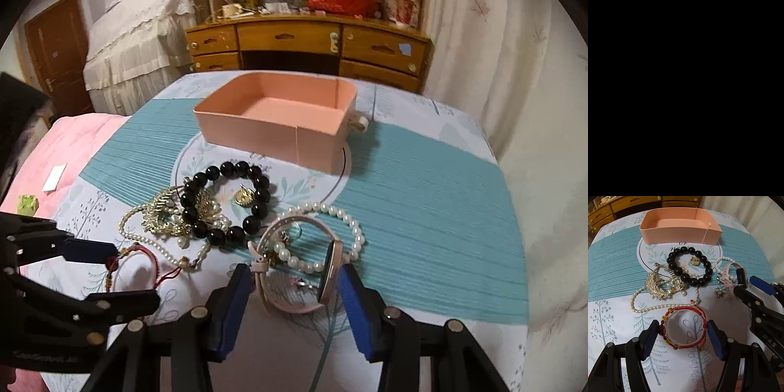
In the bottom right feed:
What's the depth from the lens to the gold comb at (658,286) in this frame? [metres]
about 0.157 m
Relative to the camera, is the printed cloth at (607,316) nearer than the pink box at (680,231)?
yes
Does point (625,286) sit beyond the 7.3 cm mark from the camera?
yes
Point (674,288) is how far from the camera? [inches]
about 6.0 in
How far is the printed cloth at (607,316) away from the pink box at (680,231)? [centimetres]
about 22.6 cm
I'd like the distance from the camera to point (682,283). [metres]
about 0.151 m
